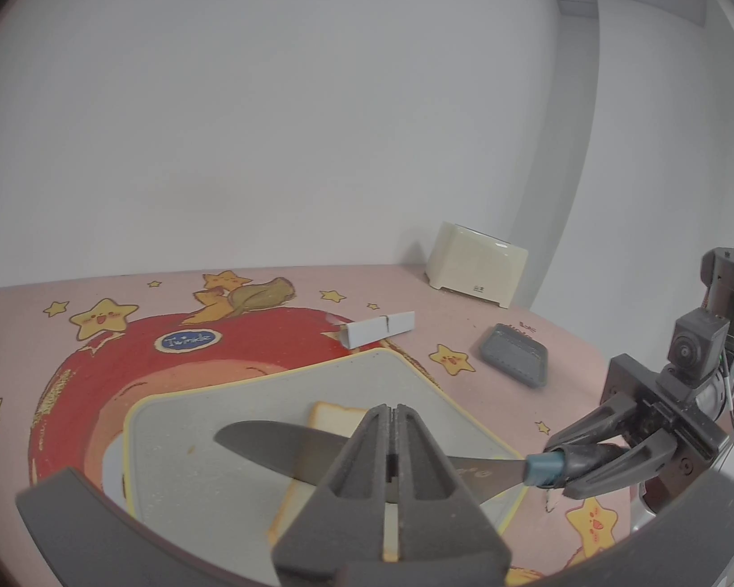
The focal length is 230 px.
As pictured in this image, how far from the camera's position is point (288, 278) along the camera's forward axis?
1.250ft

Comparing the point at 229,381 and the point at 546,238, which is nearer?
the point at 229,381

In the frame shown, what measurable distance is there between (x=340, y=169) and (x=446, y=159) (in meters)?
0.355

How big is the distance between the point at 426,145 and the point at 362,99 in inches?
8.78

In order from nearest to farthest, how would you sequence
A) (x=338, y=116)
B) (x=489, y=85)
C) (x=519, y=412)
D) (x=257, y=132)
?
(x=519, y=412) → (x=257, y=132) → (x=338, y=116) → (x=489, y=85)

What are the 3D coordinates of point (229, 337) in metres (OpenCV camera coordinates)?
(-0.140, 0.045, 0.218)

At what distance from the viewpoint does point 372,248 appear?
558mm

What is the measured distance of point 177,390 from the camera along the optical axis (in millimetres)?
144

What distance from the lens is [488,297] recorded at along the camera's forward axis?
52.9 cm

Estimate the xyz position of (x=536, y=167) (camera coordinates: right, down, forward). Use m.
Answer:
(0.930, -0.700, 0.994)

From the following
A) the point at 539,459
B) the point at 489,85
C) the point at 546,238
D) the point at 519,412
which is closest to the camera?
the point at 539,459

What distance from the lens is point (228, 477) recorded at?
103mm

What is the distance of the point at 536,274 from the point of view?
1080 mm

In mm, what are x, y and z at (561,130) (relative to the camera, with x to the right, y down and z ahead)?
(1047, -896, 846)

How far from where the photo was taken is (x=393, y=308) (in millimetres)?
377

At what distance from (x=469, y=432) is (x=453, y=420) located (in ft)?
0.059

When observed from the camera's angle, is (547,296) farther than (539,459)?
Yes

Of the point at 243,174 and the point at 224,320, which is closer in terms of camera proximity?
the point at 224,320

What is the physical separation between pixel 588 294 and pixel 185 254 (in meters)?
1.509

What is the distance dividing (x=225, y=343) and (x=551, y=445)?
0.901ft

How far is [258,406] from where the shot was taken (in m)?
0.157

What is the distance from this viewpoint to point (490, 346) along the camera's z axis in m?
0.318

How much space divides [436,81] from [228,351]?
70.0 cm
